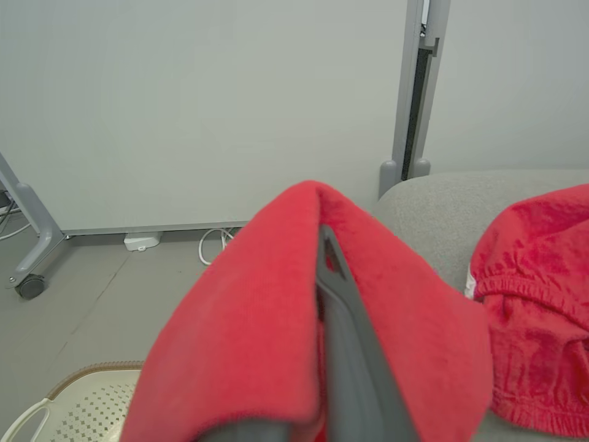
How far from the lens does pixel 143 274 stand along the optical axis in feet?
2.705

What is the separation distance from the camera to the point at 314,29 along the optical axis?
0.549 metres

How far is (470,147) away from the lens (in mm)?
671

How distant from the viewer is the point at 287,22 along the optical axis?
0.546 meters

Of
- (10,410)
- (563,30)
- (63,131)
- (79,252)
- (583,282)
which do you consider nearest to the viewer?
(583,282)

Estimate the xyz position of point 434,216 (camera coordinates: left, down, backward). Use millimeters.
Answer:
(-171, -6, -357)

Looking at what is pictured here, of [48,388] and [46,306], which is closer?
[48,388]

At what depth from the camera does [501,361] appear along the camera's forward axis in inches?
6.64

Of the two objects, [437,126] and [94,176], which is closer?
[437,126]

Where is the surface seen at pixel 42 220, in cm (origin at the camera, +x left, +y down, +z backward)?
(69.8, -0.1, -84.8)

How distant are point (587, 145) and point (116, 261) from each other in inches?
49.44

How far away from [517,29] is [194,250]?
0.909 metres

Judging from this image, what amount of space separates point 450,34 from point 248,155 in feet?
1.585

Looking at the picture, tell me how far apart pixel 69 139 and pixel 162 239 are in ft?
1.164

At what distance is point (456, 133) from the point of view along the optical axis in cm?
65.5

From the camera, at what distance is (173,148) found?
2.345 feet

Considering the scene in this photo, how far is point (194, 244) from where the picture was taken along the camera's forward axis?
904 mm

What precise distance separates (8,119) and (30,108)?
0.074 m

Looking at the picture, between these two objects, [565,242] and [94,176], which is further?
[94,176]

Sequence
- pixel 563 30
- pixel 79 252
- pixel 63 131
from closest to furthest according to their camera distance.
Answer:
pixel 563 30 < pixel 63 131 < pixel 79 252

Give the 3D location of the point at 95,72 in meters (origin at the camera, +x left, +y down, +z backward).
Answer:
(0.406, -0.303, -0.618)

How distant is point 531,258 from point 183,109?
26.28 inches

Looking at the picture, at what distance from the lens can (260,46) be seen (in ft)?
1.882
